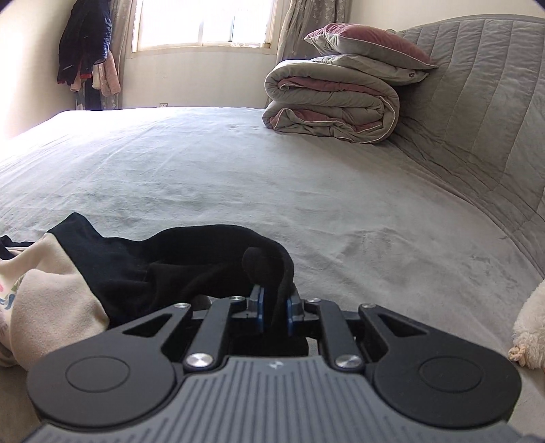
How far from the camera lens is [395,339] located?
0.199 ft

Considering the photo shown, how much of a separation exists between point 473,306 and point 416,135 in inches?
29.50

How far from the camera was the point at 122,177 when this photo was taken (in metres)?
0.440

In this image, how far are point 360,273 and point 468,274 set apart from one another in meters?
0.184

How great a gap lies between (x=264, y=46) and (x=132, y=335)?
2.537 meters

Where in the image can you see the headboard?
(477,102)

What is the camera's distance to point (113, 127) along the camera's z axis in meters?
0.818

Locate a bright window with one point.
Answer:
[201,24]

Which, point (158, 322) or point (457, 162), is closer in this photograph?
point (158, 322)

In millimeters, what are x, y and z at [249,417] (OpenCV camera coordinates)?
(-5, 38, 40)

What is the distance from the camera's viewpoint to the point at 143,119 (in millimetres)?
930

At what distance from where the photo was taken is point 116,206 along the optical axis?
352 millimetres

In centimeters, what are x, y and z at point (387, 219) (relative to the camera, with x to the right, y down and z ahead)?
(19.1, -1.1, 39.8)

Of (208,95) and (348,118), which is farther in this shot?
(208,95)

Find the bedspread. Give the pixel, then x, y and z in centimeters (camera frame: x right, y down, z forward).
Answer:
(273, 170), at (-0.2, -11.5, 52.0)

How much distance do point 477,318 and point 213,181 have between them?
47.3 centimetres

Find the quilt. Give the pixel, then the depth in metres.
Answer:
(330, 105), 0.817 metres

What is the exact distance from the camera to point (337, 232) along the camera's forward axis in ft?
1.163

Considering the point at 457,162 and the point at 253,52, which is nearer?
the point at 457,162

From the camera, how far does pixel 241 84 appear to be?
2.102 metres

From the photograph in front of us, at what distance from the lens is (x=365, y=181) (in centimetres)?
52.5
